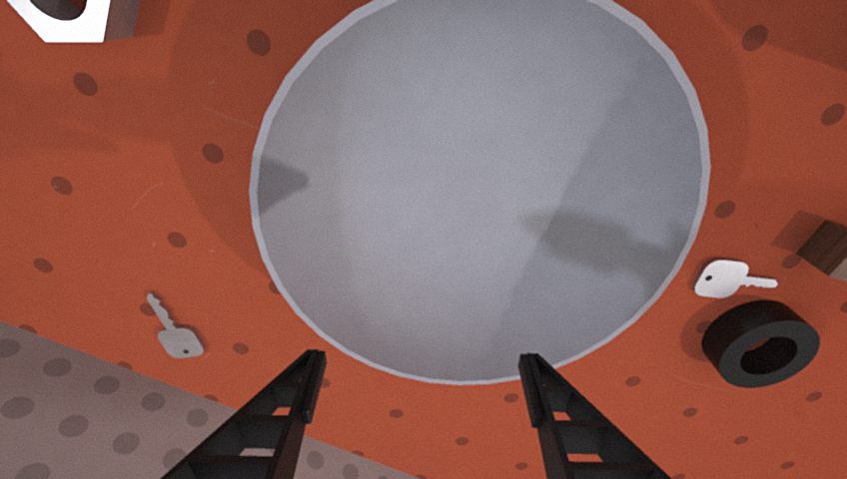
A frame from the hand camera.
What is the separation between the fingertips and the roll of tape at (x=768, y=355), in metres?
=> roughly 0.261 m
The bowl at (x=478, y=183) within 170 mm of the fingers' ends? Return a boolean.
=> true
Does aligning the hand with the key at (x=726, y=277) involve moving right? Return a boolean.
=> true
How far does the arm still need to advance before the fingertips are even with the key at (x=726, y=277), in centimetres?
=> roughly 10.3 cm
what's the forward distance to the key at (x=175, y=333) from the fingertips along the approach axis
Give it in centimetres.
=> roughly 9.8 cm
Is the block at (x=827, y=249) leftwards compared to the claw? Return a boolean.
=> false
